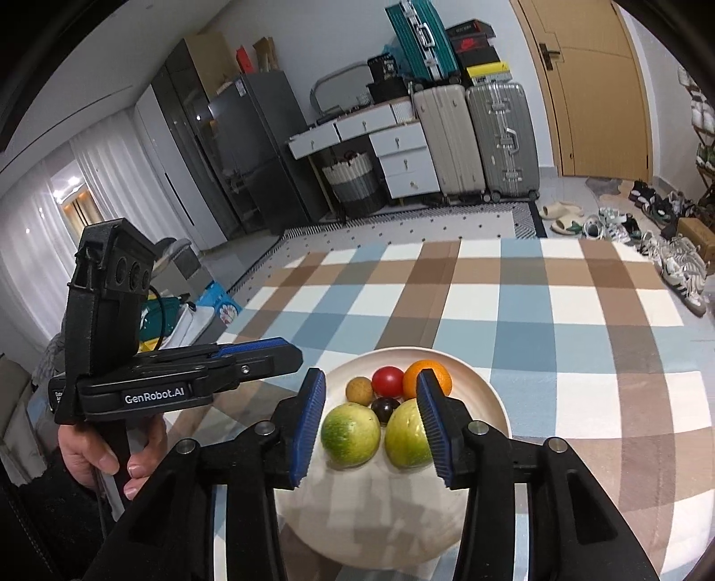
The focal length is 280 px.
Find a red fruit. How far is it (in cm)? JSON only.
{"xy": [388, 378], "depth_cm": 23.2}
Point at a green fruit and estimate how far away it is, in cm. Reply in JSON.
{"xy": [351, 426], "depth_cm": 18.8}
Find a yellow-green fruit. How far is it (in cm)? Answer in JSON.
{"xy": [358, 392], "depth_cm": 23.5}
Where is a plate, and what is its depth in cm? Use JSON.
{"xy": [373, 515], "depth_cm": 16.7}
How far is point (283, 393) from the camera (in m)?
0.299
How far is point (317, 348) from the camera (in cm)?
34.1
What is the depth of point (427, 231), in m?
1.435
